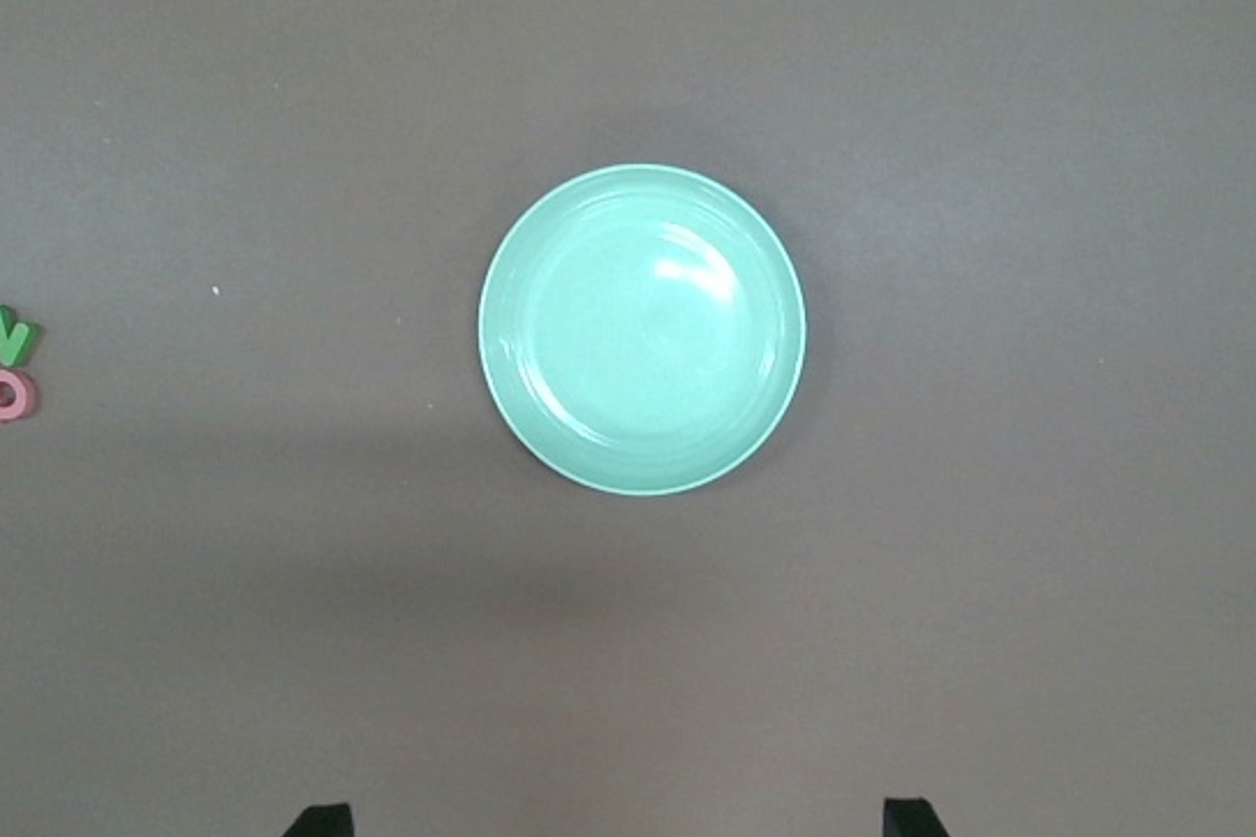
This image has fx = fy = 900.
Q1. Does the mint green plate stretch wider than 9cm? Answer in JSON.
A1. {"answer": true}

